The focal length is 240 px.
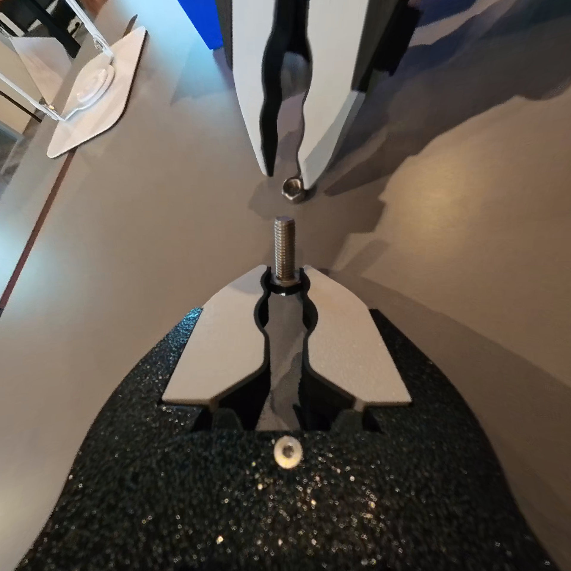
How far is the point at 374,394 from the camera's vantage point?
0.214ft

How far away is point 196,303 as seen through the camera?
0.178m

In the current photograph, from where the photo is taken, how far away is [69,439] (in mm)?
182

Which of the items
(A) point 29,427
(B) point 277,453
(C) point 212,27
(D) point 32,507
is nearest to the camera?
(B) point 277,453

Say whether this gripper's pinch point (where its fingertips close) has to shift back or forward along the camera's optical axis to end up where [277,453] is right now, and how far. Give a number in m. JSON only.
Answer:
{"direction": "back", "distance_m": 0.094}

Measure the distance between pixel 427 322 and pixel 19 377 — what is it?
0.351m

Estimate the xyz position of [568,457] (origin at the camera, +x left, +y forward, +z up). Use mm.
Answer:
(-106, 89, -64)

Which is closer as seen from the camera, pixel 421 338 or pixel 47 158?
pixel 421 338

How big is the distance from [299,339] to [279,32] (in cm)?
15.7

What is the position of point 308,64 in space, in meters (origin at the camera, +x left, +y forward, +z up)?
(-0.015, 0.154, 0.142)

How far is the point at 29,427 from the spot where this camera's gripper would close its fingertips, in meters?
0.258

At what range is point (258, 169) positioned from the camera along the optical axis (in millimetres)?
198

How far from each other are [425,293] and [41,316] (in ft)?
1.145

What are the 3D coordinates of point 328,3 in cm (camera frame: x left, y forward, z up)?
(-1.7, 9.7, 11.5)

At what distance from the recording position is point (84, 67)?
0.435m

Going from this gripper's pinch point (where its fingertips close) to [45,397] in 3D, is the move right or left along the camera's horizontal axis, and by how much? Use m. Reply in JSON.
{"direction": "left", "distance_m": 0.208}

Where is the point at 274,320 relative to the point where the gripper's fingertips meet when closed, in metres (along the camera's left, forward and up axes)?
(0.007, 0.008, -0.031)

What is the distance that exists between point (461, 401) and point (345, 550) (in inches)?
1.82

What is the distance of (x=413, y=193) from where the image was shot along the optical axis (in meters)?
0.143

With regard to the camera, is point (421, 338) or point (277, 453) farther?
point (421, 338)

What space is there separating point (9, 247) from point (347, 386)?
48.4 centimetres

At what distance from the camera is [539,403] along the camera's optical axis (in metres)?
0.097

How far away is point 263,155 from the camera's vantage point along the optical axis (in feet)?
0.497

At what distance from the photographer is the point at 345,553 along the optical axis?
38mm

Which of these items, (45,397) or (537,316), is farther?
(45,397)

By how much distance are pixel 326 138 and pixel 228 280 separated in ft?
0.354

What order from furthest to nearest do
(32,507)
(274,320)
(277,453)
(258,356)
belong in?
(32,507) > (274,320) > (258,356) > (277,453)
